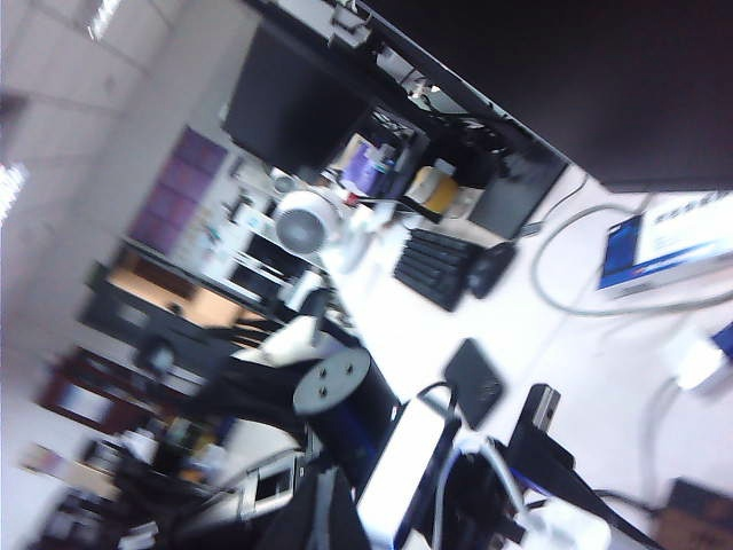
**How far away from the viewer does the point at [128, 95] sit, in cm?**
roughly 541.6 cm

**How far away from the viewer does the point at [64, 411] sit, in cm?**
roughly 478.2 cm

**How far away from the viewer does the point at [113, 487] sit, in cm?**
roughly 321.2 cm

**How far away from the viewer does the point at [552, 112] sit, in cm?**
roughly 35.1 cm

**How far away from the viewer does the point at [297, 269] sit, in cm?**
roughly 427.6 cm

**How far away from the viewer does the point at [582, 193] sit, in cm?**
roughly 79.3 cm

